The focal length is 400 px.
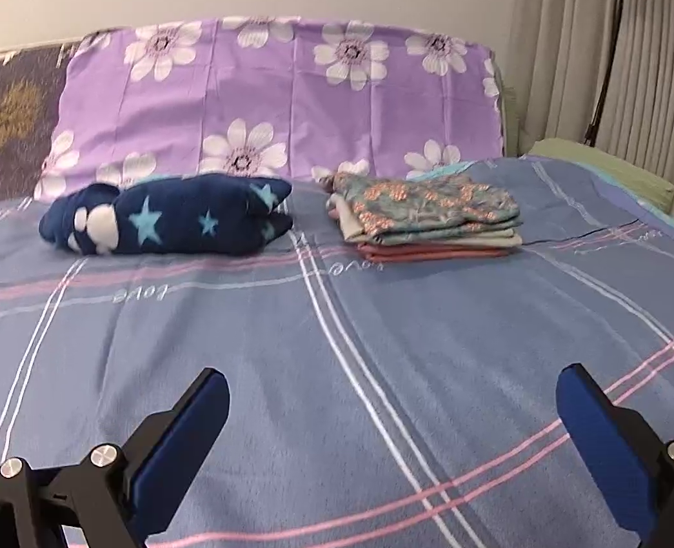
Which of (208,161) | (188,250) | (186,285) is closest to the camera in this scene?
(186,285)

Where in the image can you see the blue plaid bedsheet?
(336,386)

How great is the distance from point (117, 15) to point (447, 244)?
125.6 cm

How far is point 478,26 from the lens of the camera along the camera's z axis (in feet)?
4.303

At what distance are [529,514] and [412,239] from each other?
322mm

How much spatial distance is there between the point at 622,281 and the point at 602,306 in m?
0.099

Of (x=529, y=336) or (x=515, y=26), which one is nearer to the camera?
(x=529, y=336)

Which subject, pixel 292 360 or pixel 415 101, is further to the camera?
pixel 415 101

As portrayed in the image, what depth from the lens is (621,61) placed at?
0.927 metres

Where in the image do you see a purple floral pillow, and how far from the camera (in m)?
(284, 95), 1.059 m

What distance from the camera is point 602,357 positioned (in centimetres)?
30.6

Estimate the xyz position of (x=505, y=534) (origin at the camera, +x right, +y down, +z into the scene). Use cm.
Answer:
(9.2, 15.6, 18.1)

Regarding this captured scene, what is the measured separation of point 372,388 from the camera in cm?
29.9

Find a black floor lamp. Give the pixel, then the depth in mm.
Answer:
(619,31), 895 mm

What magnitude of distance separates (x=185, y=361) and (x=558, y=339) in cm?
33.9

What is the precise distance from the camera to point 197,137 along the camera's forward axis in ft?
3.275

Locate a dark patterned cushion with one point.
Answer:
[0,121]

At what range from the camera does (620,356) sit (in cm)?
30.3

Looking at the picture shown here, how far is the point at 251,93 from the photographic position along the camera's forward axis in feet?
3.383

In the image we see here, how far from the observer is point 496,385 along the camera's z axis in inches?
11.58

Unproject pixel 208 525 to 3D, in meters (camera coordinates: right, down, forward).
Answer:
(-0.079, 0.143, 0.187)
